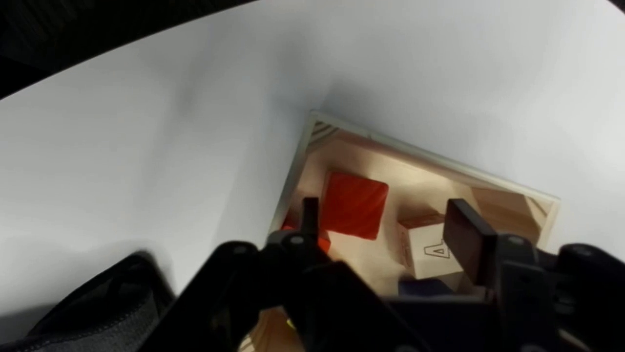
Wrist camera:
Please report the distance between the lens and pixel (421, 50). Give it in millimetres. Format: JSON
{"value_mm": 237}
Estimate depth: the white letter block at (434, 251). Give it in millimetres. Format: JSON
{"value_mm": 207}
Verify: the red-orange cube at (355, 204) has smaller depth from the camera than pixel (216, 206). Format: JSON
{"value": true}
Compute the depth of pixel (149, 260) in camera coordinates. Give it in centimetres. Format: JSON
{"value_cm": 23.9}
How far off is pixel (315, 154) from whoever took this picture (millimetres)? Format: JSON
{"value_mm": 236}
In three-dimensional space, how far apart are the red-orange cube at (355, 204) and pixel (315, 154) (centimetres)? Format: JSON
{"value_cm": 4.9}
